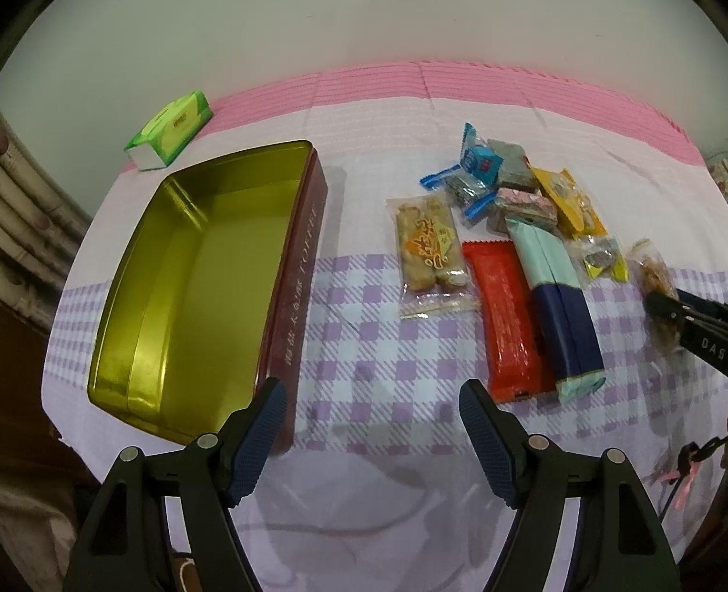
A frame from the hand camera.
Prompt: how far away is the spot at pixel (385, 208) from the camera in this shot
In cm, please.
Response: Approx. 23.4 centimeters.

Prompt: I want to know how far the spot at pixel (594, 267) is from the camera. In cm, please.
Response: Approx. 17.0 centimeters.

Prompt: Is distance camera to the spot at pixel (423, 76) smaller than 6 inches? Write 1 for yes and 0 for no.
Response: 0

